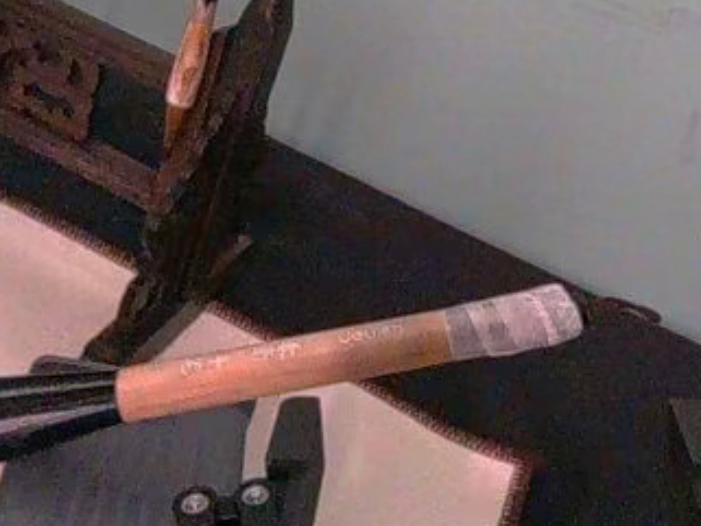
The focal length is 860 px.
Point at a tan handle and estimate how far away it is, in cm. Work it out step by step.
Position in the image: (444, 339)
Endpoints: (342, 328), (353, 381)
Apparent size = sqrt((353 - 342)^2 + (381 - 328)^2) = 54 px
Real size: about 1.1 cm
Distance = focal length * real size / apparent size = 860 * 1.1 / 54 = 17.5 cm
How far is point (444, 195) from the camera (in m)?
0.49
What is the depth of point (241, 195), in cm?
32.2
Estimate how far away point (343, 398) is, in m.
0.33
